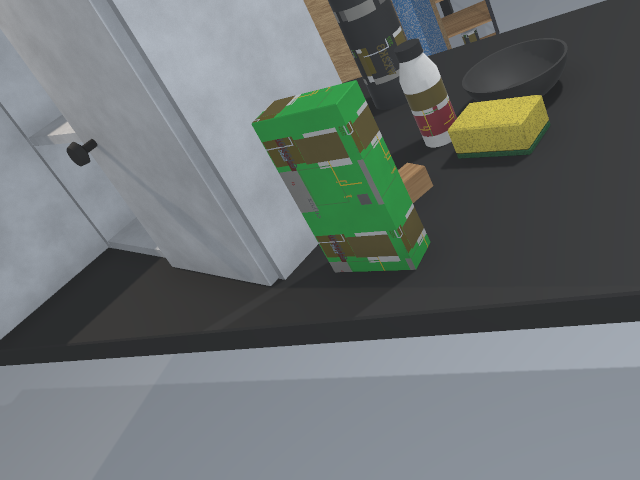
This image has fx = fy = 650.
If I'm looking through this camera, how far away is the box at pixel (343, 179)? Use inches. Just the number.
22.0

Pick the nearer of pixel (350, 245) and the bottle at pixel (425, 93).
pixel (350, 245)

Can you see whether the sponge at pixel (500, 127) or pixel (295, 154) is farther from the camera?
sponge at pixel (500, 127)

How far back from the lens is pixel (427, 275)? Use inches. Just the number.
22.8

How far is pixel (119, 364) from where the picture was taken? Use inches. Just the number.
83.7

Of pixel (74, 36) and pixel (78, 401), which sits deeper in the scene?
pixel (78, 401)

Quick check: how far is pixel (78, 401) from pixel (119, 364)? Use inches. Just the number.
6.5

